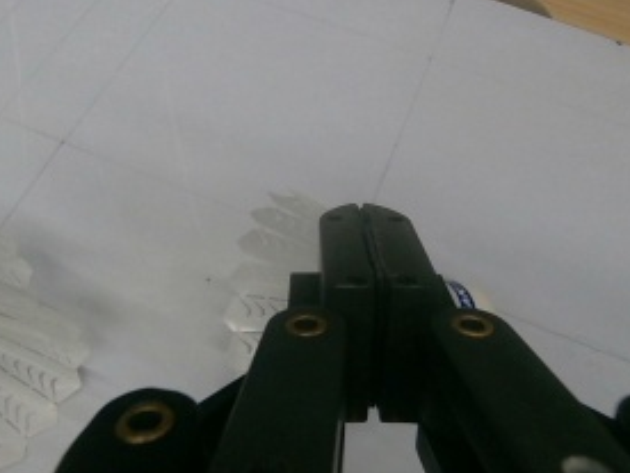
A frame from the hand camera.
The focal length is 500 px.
Q: Which is farther from the spot the photo was taken from, the spot at pixel (167,14) or the spot at pixel (546,261)?
A: The spot at pixel (167,14).
Q: Now find how far the spot at pixel (546,261) is from the spot at pixel (345,133).
A: 9.1 cm.
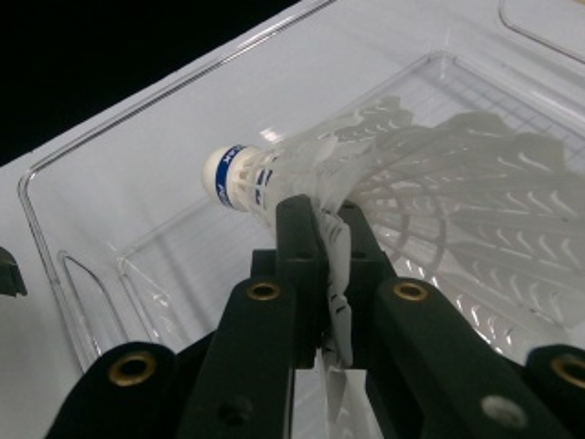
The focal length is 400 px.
Q: Which is farther from the spot the photo was taken from, the spot at pixel (200,310) or the spot at pixel (297,191)?
A: The spot at pixel (200,310).
Q: Now find how far the spot at pixel (297,191) is from the spot at pixel (200,310).
A: 11.0 cm.
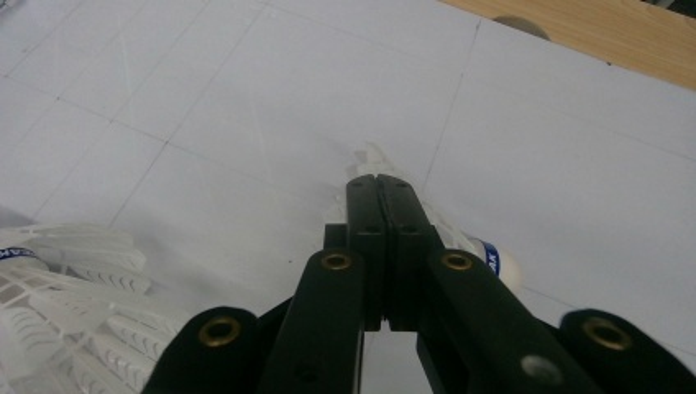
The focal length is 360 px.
Q: Which is farther from the spot the photo was taken from, the spot at pixel (480,176) or the spot at pixel (48,237)?
A: The spot at pixel (480,176).
Q: Now find how far the spot at pixel (522,225) is from the spot at pixel (209,33).
A: 19.1 cm.
